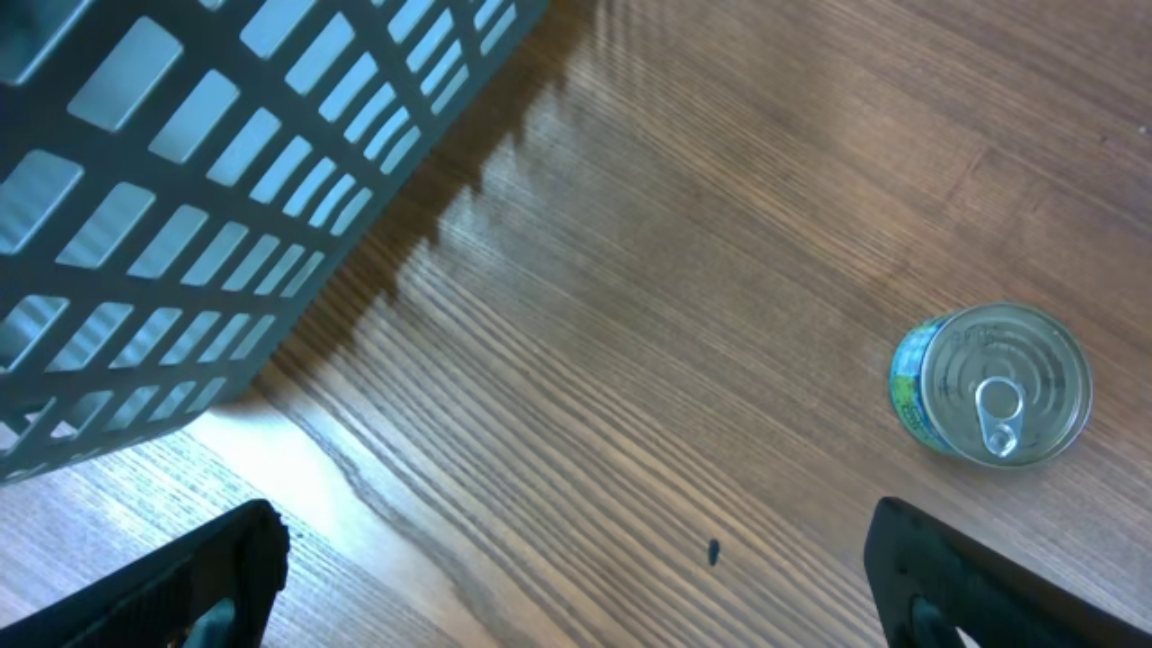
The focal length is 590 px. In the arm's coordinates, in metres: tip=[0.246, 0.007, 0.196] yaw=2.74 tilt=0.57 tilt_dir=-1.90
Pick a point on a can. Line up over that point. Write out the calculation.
Can: pixel (990, 380)
Spot straight below the gripper: (592, 435)
Offset right in the picture ~ 0.182 m
Offset up in the picture ~ 0.029 m
Picture right, in the arm's axes = (cos(yaw), sin(yaw)) = (cos(2.74), sin(2.74)) = (-0.920, 0.391)
Picture up, in the arm's axes = (-sin(yaw), cos(yaw)) = (-0.391, -0.920)
Move = offset right * picture right + offset up * picture up = 0.182 * (-0.920, 0.391) + 0.029 * (-0.391, -0.920) = (-0.179, 0.044) m
Goal = tip + move = (0.246, 0.007) + (-0.179, 0.044) = (0.067, 0.051) m
Length of the move = sqrt((-0.179)**2 + 0.044**2) = 0.184 m
Already lined up (within 0.02 m)? 0.184 >= 0.02, so no
